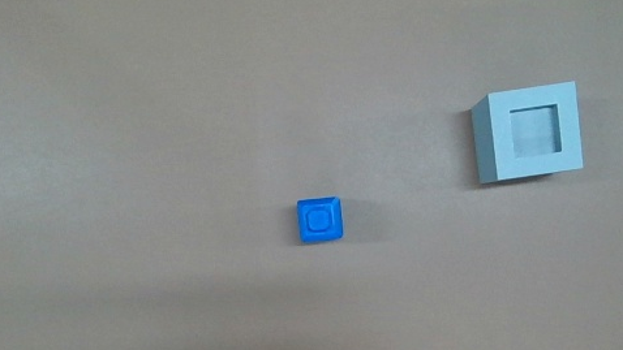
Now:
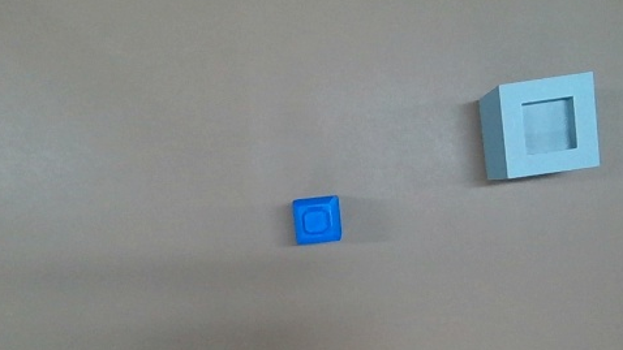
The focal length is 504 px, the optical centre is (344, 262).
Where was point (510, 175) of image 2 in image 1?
[500, 176]
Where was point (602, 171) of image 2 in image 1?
[587, 173]
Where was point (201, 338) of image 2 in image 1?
[210, 333]
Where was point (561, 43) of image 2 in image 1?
[546, 56]
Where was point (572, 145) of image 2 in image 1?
[557, 148]
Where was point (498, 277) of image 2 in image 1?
[491, 275]
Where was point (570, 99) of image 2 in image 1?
[554, 107]
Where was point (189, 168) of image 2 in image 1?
[200, 172]
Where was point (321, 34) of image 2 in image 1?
[324, 48]
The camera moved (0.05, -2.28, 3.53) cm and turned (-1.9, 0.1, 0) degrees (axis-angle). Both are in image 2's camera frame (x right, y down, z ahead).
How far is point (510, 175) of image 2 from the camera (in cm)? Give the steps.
Same point in image 1: (500, 176)
Lens distortion: small
With the camera's turn undone = (500, 176) rotated by (1.9, -0.1, 0) degrees = (500, 159)
Disparity in y = 159 − 175 = -16 px
Pixels from centre = 159 − 262 = -103 px
Depth = (focal length × move down − pixels from centre × move ahead) / disparity = (504 × (-2.28) − (-103) × 3.53) / (-16) = (-1149.12 − (-363.59)) / (-16) = -785.53 / (-16) = 49.1 cm
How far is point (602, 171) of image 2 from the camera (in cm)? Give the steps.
Same point in image 1: (587, 173)
Lens distortion: small
With the camera's turn undone = (587, 173) rotated by (1.9, -0.1, 0) degrees = (587, 156)
Disparity in x = 587 − 602 = -15 px
Pixels from centre = 587 − 344 = 243 px
Depth = (focal length × move right − pixels from centre × move ahead) / disparity = (504 × 0.05 − 243 × 3.53) / (-15) = (25.2 − 857.79) / (-15) = -832.59 / (-15) = 55.5 cm
